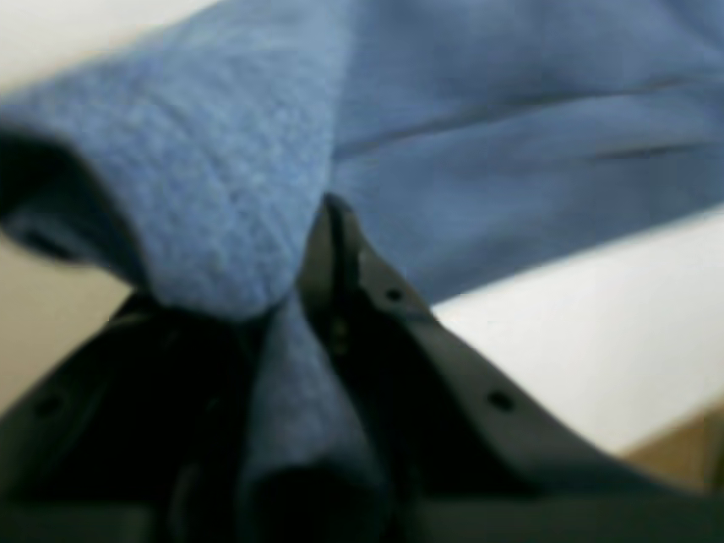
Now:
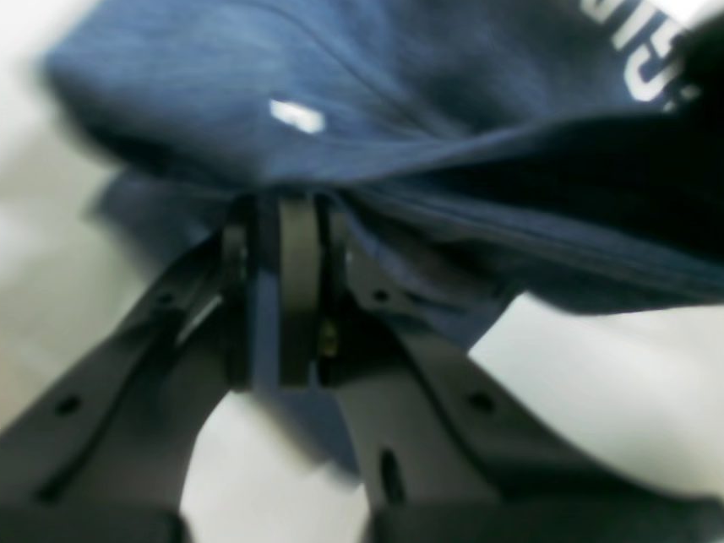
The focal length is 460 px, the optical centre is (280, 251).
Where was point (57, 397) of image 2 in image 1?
on the gripper
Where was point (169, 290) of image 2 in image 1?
on the gripper
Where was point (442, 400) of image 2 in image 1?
on the gripper
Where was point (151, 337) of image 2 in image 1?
on the gripper
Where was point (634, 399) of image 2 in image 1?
out of view
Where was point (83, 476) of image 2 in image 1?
on the gripper
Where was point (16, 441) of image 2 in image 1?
on the gripper
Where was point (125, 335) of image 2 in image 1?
on the gripper
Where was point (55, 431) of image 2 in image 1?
on the gripper
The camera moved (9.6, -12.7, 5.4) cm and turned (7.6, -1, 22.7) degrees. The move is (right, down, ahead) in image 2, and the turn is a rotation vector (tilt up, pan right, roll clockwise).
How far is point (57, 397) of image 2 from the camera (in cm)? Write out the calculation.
Match in image 1: it moves with the camera, so can't triangulate
Depth ≈ 6.4 cm
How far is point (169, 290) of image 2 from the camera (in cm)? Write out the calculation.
Match in image 1: it moves with the camera, so can't triangulate
Depth ≈ 8.9 cm
